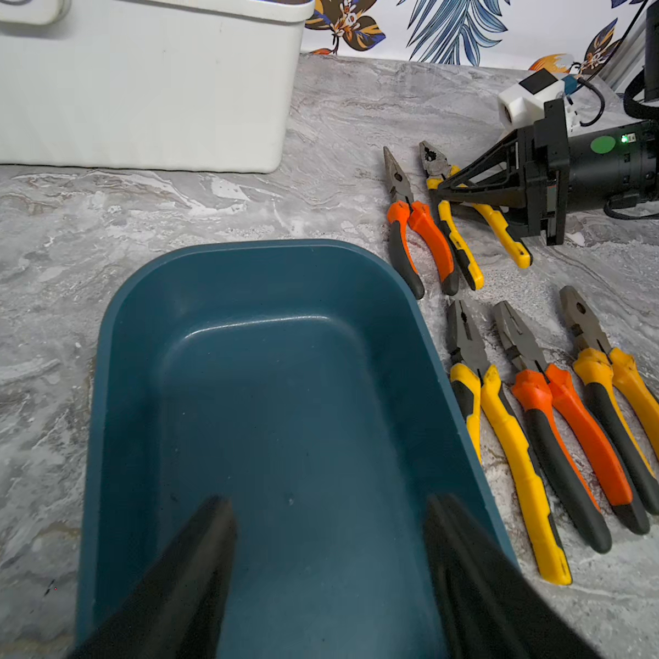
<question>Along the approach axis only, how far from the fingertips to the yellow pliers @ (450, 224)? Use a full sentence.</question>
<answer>Along the tool axis, the yellow pliers @ (450, 224) sits beyond the tool tip by 26.7 centimeters.</answer>
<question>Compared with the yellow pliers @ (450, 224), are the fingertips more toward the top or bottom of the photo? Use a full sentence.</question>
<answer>The fingertips are nearer the bottom of the photo than the yellow pliers @ (450, 224).</answer>
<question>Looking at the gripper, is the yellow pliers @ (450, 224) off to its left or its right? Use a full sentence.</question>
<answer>Relative to the end effector, the yellow pliers @ (450, 224) falls on the right.</answer>
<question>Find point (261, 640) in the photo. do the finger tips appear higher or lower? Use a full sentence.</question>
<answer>The finger tips are higher in the photo.</answer>
